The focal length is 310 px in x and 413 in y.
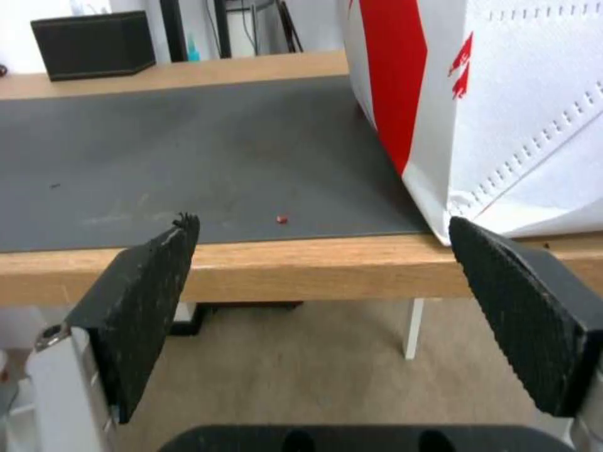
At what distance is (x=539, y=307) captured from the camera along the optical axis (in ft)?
0.26

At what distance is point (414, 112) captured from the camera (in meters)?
0.20

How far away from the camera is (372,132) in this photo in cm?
36.0

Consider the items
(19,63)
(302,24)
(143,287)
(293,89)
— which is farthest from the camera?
(302,24)

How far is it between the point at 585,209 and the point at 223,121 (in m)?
0.38

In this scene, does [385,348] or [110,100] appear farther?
[385,348]

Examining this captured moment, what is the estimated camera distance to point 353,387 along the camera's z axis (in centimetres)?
98.7

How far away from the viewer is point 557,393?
0.243ft

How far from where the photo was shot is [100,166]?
34.0 centimetres

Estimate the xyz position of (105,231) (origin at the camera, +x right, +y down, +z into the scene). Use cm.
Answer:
(-16.3, 0.4, 25.0)

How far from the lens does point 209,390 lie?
3.315 feet

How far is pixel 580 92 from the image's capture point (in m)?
0.17

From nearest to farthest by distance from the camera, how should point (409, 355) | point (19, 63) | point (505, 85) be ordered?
point (505, 85)
point (19, 63)
point (409, 355)

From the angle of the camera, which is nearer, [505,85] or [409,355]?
[505,85]

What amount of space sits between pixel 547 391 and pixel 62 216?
0.34m

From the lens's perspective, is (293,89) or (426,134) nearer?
(426,134)

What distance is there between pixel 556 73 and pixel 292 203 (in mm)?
183

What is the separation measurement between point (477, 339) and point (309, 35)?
239.5 cm

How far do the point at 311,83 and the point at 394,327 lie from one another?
0.85 m

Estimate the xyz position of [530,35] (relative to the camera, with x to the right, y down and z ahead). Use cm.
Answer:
(12.0, -7.5, 15.9)

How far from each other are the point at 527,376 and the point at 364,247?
14.1 cm

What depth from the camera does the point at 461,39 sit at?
162mm

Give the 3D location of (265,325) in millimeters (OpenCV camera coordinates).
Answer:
(-143, 291, 1184)
